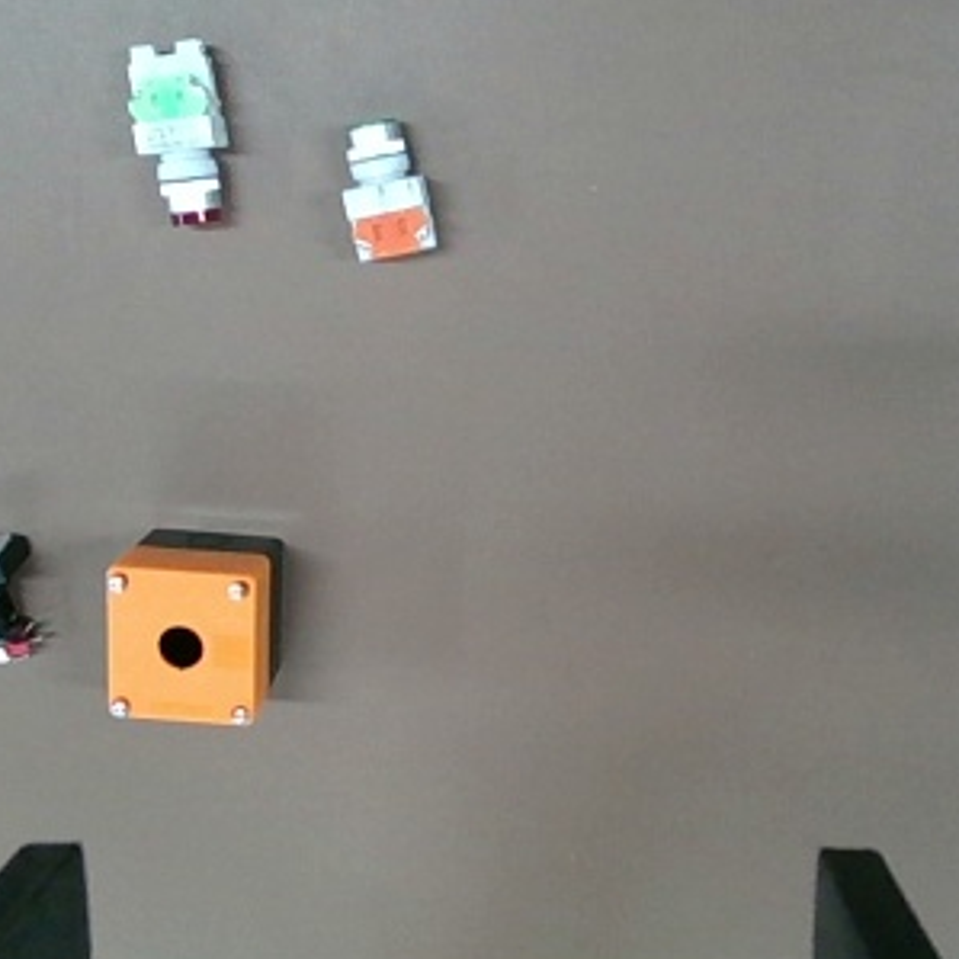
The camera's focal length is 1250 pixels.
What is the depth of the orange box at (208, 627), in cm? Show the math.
Actual span ≈ 8.2 cm
Edge pixels: (108, 622), (281, 631)
Apparent span = √((281 - 108)² + (631 - 622)²) = 173 px
Depth = focal length · actual span / apparent span = 1250 · 8.2 / 173 = 59.2 cm
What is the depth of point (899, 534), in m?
0.64
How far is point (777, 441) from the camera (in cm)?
62.8
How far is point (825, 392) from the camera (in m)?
0.62
